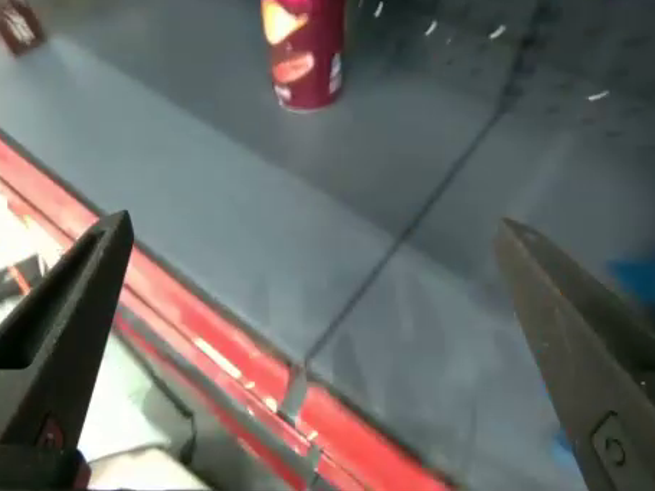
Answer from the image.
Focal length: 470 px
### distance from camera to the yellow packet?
can't see any yellow packet

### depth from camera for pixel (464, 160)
roughly 15.4 in

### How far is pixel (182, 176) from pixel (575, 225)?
roughly 12.1 in

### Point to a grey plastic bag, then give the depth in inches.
not found

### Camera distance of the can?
roughly 13.7 in

